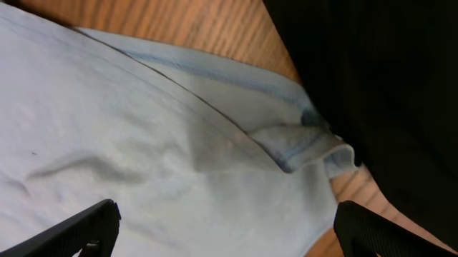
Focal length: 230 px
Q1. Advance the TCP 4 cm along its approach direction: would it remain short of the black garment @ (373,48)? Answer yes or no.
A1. Yes.

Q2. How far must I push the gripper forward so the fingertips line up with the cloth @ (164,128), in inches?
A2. 3.0 in along the approach axis.

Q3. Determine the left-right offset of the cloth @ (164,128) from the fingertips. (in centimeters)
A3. From here, 4.4 cm to the left.

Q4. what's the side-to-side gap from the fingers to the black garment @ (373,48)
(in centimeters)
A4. Approximately 7.7 cm to the right.

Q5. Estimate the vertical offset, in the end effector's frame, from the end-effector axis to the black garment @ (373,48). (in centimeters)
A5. Move 5.9 cm up.

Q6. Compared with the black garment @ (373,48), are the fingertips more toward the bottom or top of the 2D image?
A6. The fingertips are closer to the bottom edge than the black garment @ (373,48).

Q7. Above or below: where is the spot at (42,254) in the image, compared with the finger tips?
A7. In the image, the spot at (42,254) is below the finger tips.

